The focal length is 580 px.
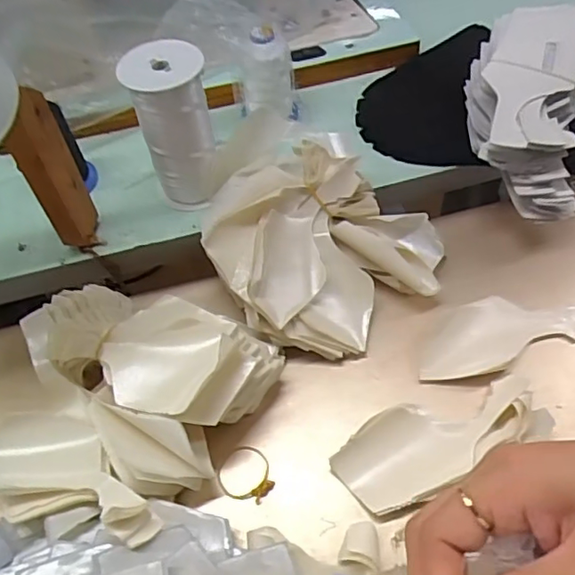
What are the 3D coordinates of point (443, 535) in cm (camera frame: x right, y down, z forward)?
(5.8, 9.2, 21.7)

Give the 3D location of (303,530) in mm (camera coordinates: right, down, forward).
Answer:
(13, 197, 470)

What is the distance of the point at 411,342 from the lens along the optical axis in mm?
553

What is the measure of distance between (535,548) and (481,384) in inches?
12.81

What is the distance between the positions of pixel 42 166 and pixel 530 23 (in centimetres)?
51.4

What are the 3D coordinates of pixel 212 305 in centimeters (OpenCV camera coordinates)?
(-7.9, 1.9, 60.7)

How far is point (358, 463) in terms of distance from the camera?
1.585 ft

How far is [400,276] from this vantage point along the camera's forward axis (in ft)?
1.88

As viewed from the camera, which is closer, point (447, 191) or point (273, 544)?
point (273, 544)

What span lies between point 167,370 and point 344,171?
10.40 inches

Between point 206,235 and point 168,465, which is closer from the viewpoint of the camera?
point 168,465

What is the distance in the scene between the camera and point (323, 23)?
78.1cm

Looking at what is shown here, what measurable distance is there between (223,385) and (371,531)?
0.528 ft

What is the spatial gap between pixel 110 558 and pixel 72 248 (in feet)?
1.05

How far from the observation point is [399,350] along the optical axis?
1.815ft

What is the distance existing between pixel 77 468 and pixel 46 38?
46.0cm

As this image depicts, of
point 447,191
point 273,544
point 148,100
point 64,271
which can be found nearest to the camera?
point 273,544

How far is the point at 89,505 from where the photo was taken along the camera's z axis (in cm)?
45.1

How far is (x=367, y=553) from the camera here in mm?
435

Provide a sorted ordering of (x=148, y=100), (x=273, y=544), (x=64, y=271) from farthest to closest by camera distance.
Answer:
(x=64, y=271) > (x=148, y=100) > (x=273, y=544)

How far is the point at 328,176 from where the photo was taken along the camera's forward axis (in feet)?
1.93

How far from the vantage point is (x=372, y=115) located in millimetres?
706

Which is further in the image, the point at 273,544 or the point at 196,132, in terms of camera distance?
the point at 196,132
